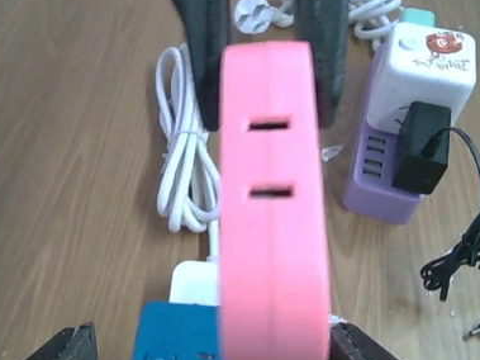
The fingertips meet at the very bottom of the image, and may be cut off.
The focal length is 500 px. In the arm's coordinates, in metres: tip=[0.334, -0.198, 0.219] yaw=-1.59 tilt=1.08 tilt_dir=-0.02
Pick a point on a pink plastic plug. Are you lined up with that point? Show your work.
Pink plastic plug: at (275, 274)
Spot straight below the gripper: (208, 357)
Offset right in the image ~ 0.010 m
Offset up in the image ~ 0.004 m
Image right, in the arm's axes = (cos(yaw), sin(yaw)) = (cos(-1.59), sin(-1.59)) = (-0.019, -1.000)
Image up, in the arm's axes = (-sin(yaw), cos(yaw)) = (1.000, -0.019)
Move = offset right * image right + offset up * image up = 0.010 * (-0.019, -1.000) + 0.004 * (1.000, -0.019) = (0.004, -0.010) m
Target = tip + move = (0.334, -0.198) + (0.004, -0.010) = (0.338, -0.208) m
Length of the move = sqrt(0.004**2 + (-0.010)**2) = 0.011 m
Lined up (within 0.02 m)? 0.011 < 0.02, so yes
